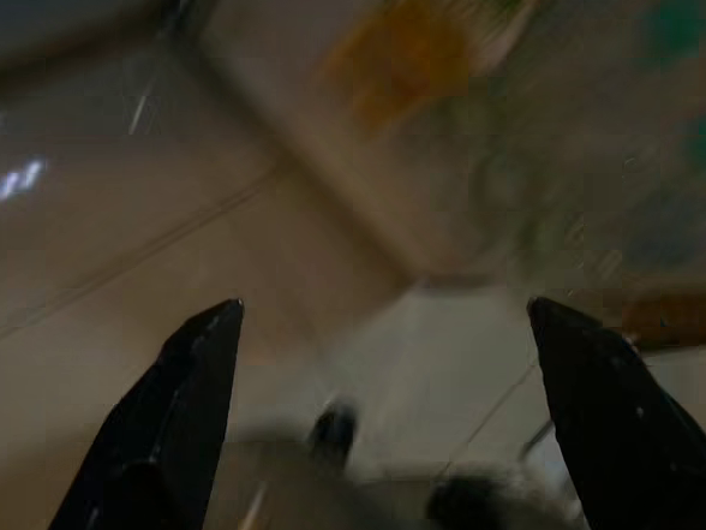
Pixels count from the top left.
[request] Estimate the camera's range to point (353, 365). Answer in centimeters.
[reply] Roughly 78 cm.
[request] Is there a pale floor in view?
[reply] yes
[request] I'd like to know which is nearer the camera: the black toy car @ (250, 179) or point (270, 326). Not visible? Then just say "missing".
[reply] missing
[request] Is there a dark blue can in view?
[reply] no
